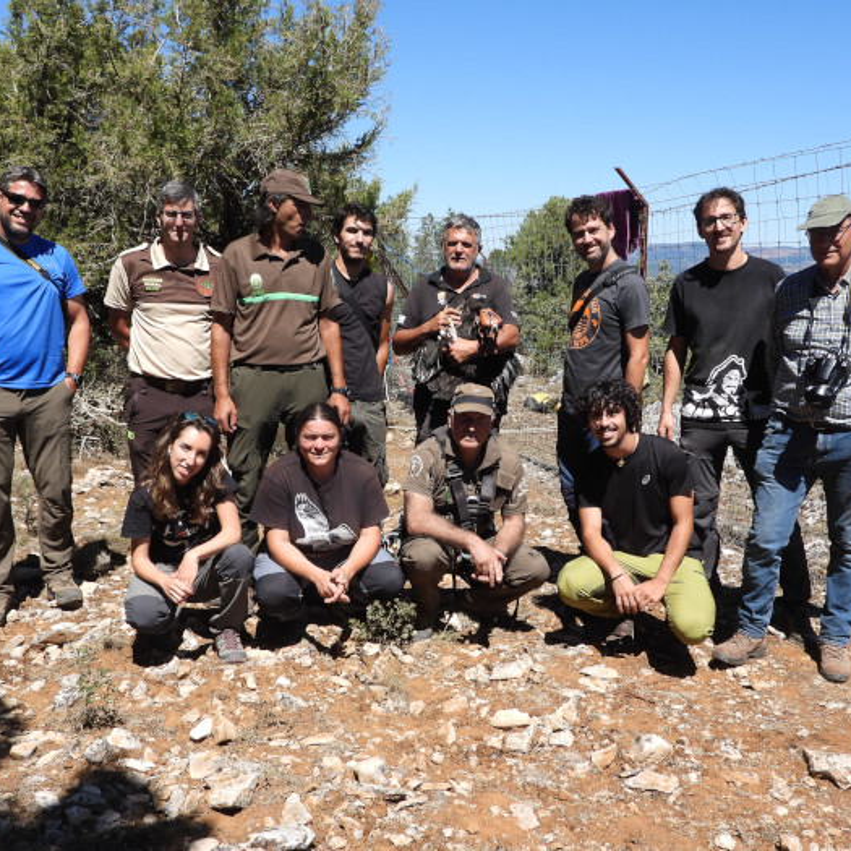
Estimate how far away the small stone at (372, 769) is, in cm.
299.4
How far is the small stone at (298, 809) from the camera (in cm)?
277.6
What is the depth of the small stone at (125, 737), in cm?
319.5
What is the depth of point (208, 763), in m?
3.033
